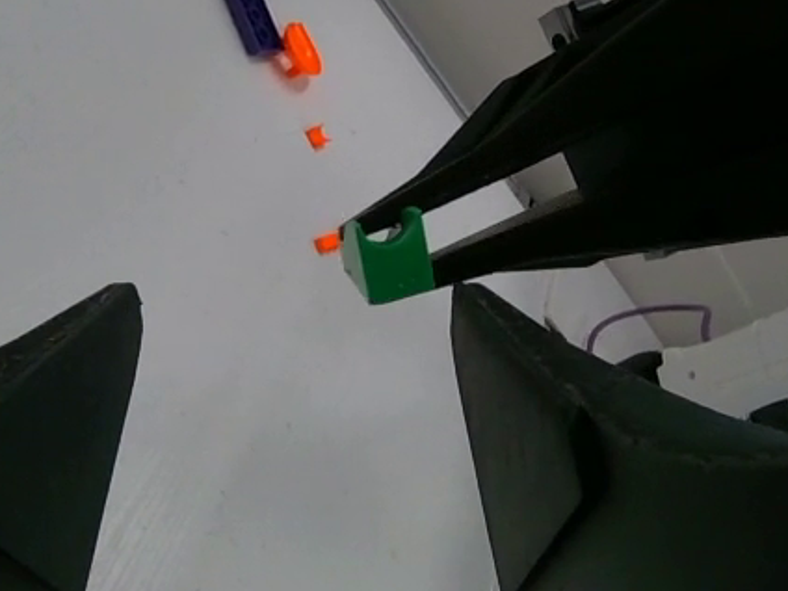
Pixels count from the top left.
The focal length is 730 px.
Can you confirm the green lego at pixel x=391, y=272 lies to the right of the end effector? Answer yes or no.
Yes.

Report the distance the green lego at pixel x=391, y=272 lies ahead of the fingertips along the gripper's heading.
About 13 mm along the axis.

